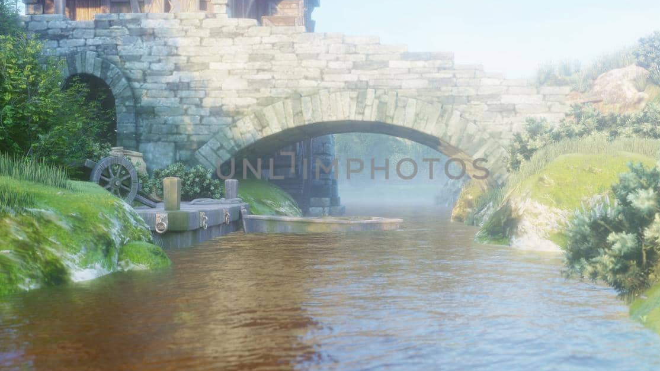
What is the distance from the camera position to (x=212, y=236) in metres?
14.1

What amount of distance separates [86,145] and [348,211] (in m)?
14.5

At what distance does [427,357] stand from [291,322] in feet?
5.05

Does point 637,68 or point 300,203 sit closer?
point 637,68

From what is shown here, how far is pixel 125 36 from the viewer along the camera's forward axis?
57.8 ft

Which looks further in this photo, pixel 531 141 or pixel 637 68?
pixel 637 68

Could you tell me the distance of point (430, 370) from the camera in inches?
182

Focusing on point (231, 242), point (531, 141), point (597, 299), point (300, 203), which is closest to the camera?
point (597, 299)

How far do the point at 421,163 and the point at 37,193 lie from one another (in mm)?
45738

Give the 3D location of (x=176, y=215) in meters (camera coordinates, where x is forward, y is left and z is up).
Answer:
(11.94, 2.44, -0.47)

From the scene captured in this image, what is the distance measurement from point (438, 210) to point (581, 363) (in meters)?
23.1

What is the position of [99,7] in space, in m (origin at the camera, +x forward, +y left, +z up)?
(22.40, 6.92, 5.34)

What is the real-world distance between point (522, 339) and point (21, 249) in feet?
18.0

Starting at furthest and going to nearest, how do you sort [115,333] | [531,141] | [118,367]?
[531,141] > [115,333] > [118,367]

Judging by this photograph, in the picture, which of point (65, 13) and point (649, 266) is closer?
point (649, 266)

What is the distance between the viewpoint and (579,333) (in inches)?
216

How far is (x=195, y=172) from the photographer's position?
17279 millimetres

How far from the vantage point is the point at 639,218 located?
22.6 feet

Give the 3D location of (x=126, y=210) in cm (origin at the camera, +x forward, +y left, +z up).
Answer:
(1031, 279, -34)

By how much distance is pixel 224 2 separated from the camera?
20462mm

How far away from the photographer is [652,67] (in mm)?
21595

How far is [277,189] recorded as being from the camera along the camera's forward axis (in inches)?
893

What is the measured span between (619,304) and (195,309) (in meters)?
3.76
